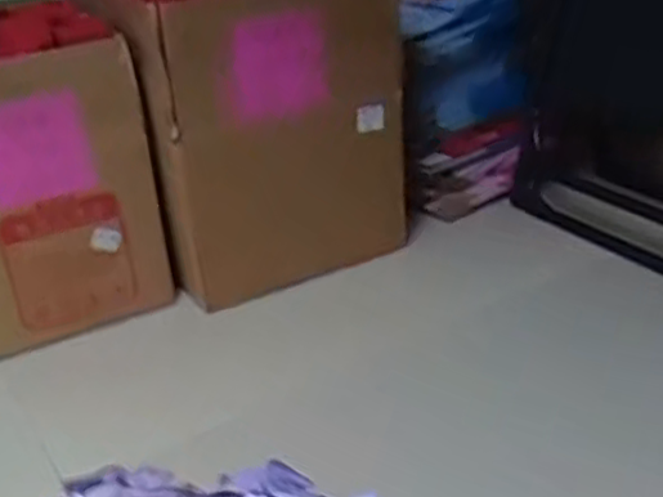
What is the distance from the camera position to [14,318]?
4.529 ft

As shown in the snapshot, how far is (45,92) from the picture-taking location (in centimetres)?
123.3

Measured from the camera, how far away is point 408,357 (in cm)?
160.8

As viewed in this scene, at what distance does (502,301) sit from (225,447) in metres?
0.585

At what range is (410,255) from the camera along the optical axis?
1.511m

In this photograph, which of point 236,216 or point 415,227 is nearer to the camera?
point 236,216

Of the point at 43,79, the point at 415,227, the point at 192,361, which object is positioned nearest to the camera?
the point at 43,79

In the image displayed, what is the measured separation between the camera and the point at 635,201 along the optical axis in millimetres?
1565

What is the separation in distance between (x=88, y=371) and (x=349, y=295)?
45.7cm

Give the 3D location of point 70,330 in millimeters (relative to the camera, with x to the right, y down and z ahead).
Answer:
(-426, 133, 1422)

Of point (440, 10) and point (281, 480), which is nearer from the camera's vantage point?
point (281, 480)

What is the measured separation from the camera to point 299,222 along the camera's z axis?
1.696 meters

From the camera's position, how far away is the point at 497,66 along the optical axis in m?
1.672

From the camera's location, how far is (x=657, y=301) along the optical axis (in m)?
1.479

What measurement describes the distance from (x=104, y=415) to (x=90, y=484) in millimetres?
817

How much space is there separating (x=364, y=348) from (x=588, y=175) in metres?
0.583

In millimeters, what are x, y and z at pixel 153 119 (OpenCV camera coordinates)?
(-274, -200, 1334)

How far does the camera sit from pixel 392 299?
1521 mm

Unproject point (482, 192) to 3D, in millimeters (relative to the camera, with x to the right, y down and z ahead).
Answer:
(318, -118, 1796)

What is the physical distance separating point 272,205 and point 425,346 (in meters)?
0.392

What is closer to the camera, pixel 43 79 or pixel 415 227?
pixel 43 79

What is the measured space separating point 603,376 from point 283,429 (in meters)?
0.624

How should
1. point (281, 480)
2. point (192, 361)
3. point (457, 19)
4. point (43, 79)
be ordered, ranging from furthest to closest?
point (192, 361) → point (457, 19) → point (43, 79) → point (281, 480)
